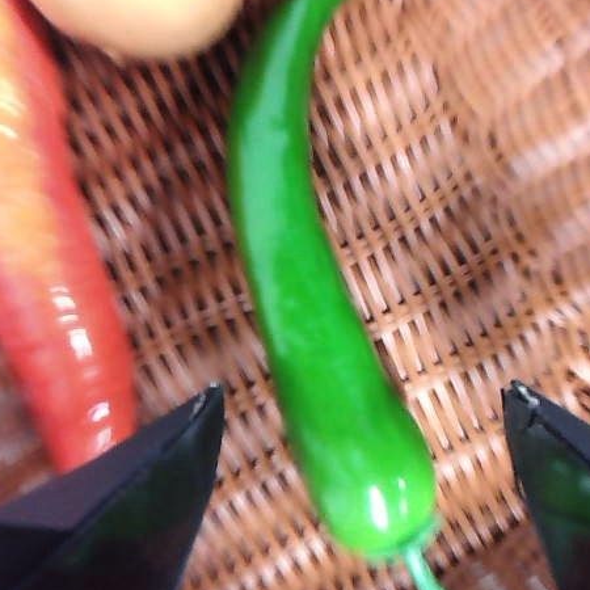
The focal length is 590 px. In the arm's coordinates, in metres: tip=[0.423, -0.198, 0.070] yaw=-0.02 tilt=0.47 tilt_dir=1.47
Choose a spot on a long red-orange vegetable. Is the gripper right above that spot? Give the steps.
Long red-orange vegetable: at (36, 257)
Where the gripper would land: (364, 399)
Offset right in the image ≈ -0.078 m
Offset up in the image ≈ 0.034 m
Image right, in the arm's axes = (cos(yaw), sin(yaw)) = (cos(-0.02), sin(-0.02)) = (1.000, -0.020)
Image up, in the arm's axes = (-sin(yaw), cos(yaw)) = (0.020, 1.000)
Move = offset right × image right + offset up × image up = -0.078 × (1.000, -0.020) + 0.034 × (0.020, 1.000) = (-0.077, 0.036) m
Goal = tip + move = (0.423, -0.198) + (-0.077, 0.036) = (0.346, -0.162) m
Length of the move = √((-0.077)² + 0.036²) = 0.085 m
Lined up (within 0.02 m)? 0.085 ≥ 0.02, so no
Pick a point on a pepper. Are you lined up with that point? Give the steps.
Pepper: at (311, 308)
Where the gripper would land: (364, 399)
Offset right in the image ≈ -0.012 m
Offset up in the image ≈ 0.022 m
Image right, in the arm's axes = (cos(yaw), sin(yaw)) = (cos(-0.02), sin(-0.02)) = (1.000, -0.020)
Image up, in the arm's axes = (-sin(yaw), cos(yaw)) = (0.020, 1.000)
Move = offset right × image right + offset up × image up = -0.012 × (1.000, -0.020) + 0.022 × (0.020, 1.000) = (-0.012, 0.022) m
Goal = tip + move = (0.423, -0.198) + (-0.012, 0.022) = (0.411, -0.176) m
Length of the move = √((-0.012)² + 0.022²) = 0.025 m
Lined up (within 0.02 m)? 0.025 ≥ 0.02, so no
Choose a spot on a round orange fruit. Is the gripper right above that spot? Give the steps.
Round orange fruit: at (134, 0)
Where the gripper would land: (364, 399)
Offset right in the image ≈ -0.052 m
Offset up in the image ≈ 0.092 m
Image right, in the arm's axes = (cos(yaw), sin(yaw)) = (cos(-0.02), sin(-0.02)) = (1.000, -0.020)
Image up, in the arm's axes = (-sin(yaw), cos(yaw)) = (0.020, 1.000)
Move = offset right × image right + offset up × image up = -0.052 × (1.000, -0.020) + 0.092 × (0.020, 1.000) = (-0.050, 0.093) m
Goal = tip + move = (0.423, -0.198) + (-0.050, 0.093) = (0.373, -0.105) m
Length of the move = √((-0.050)² + 0.093²) = 0.106 m
Lined up (within 0.02 m)? 0.106 ≥ 0.02, so no
